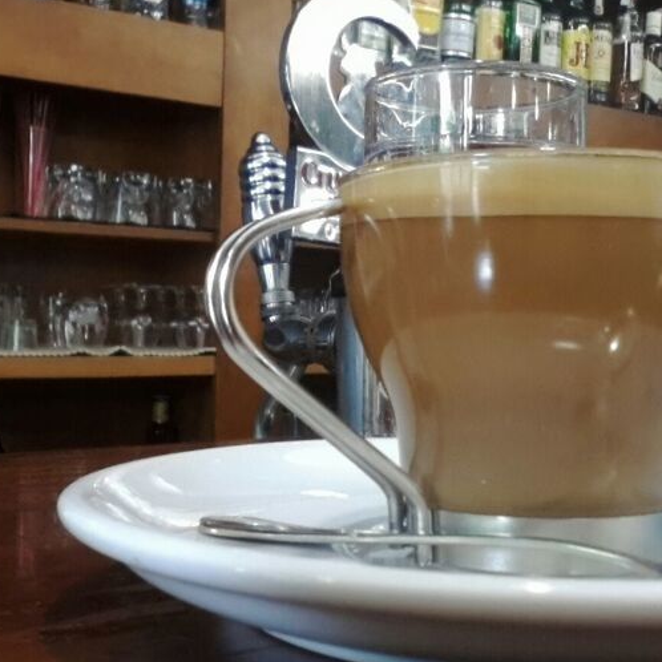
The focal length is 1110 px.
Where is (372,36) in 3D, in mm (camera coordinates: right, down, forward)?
(36, -250, 934)

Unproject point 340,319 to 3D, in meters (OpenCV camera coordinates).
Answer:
(0.01, -0.01, 0.76)

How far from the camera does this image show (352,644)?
22 centimetres

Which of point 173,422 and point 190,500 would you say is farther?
point 173,422

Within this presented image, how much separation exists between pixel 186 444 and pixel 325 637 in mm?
522

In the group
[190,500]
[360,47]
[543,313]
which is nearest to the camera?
[543,313]

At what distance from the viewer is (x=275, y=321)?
77 cm

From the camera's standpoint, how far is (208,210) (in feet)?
5.70

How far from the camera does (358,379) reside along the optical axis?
2.50 feet

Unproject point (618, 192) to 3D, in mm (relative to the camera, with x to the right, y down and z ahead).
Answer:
(82, -39, 309)

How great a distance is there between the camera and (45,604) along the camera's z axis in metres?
0.31

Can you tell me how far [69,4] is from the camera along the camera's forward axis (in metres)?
1.55

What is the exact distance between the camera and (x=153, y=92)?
162cm

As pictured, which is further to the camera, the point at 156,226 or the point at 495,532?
the point at 156,226

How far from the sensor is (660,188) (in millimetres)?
313

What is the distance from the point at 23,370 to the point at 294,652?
136 centimetres

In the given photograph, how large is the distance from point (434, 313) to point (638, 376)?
0.21ft

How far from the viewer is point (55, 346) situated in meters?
1.66

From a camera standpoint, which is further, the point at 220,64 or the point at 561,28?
the point at 561,28

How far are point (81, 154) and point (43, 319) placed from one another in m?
0.29

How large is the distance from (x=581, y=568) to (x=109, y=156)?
1.65 metres

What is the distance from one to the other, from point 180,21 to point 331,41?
0.90 metres

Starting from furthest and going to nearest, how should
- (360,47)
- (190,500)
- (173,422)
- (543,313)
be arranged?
(173,422) → (360,47) → (190,500) → (543,313)
